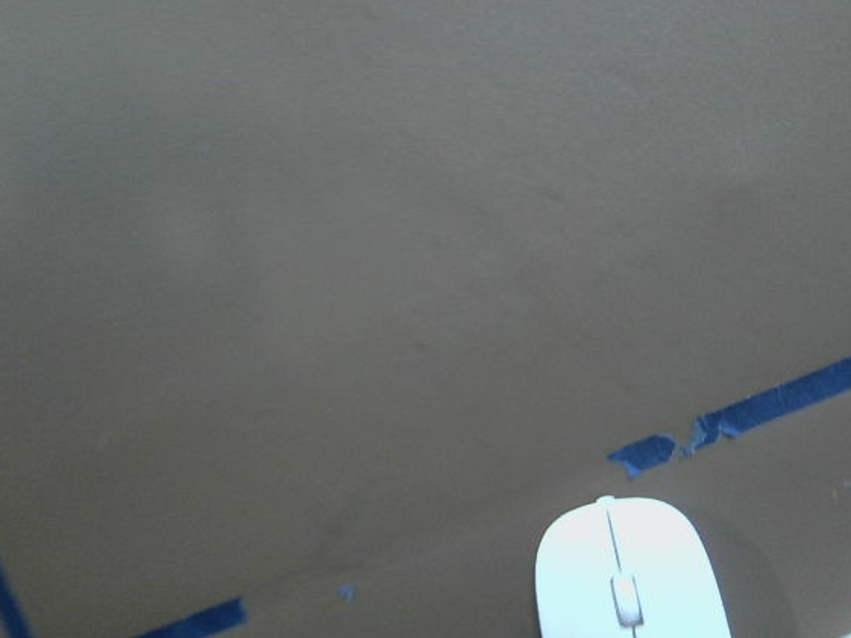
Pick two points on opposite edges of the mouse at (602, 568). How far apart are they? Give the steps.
Real size ≈ 5.4 cm
Edge pixels: (536, 568), (710, 568)
Size in the image = 710 − 536 = 174 px
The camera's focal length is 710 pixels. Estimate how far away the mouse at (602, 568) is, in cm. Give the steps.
Distance = focal length × real size ÷ size in the image = 710 × 5.4 ÷ 174 = 22.0 cm
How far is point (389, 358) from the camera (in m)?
0.245
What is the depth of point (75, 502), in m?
0.264
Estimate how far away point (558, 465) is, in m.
0.240
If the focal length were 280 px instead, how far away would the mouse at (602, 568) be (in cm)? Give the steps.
Distance = focal length × real size ÷ size in the image = 280 × 5.4 ÷ 174 = 8.7 cm
